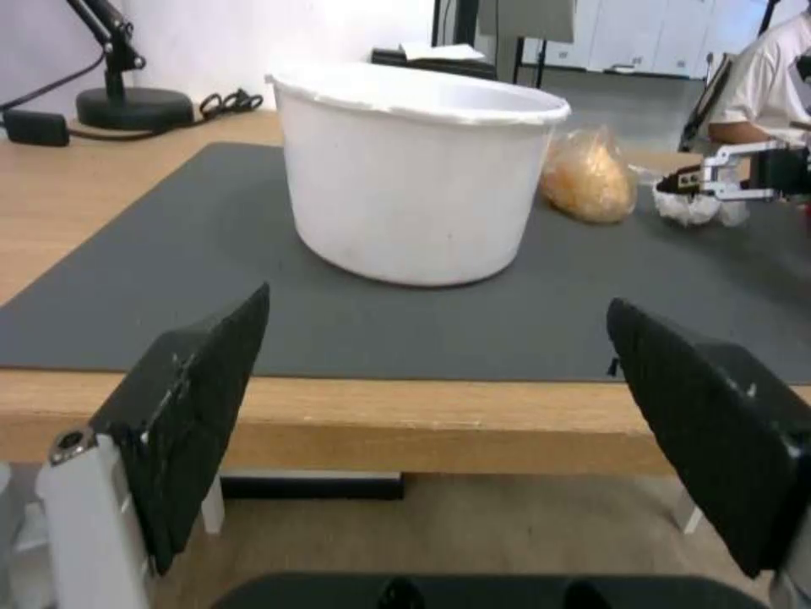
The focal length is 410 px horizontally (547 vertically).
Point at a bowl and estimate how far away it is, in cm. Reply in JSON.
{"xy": [422, 178], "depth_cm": 25.1}
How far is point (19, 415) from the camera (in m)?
0.19
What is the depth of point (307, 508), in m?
1.12
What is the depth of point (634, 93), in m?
2.83
